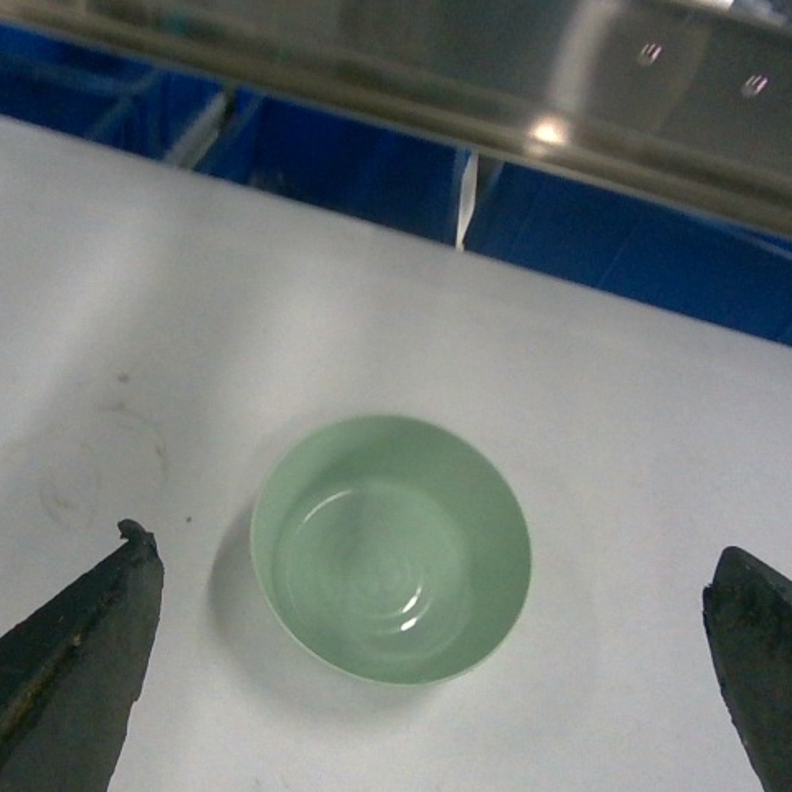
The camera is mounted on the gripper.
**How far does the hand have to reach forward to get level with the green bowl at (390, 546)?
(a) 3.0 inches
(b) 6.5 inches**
b

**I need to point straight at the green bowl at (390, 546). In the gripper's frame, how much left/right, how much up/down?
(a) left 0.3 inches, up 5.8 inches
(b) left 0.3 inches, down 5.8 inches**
b

